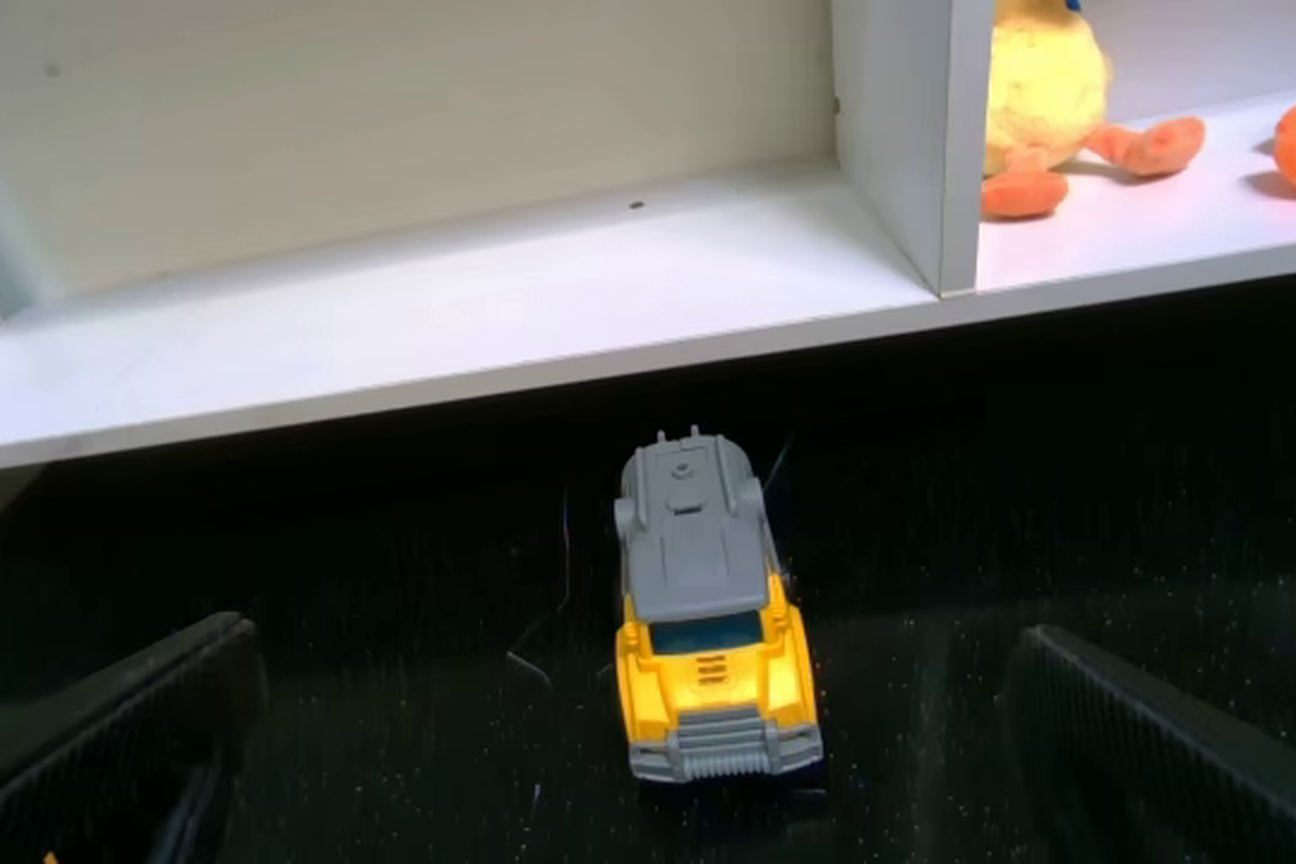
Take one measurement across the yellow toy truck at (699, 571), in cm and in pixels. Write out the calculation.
True span ≈ 10.8 cm
Edge pixels: (680, 440), (729, 775)
Span in the image = √((729 − 680)² + (775 − 440)²) = 339 px
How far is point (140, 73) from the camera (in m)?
0.430
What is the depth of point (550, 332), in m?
0.316
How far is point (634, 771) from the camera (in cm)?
23.2
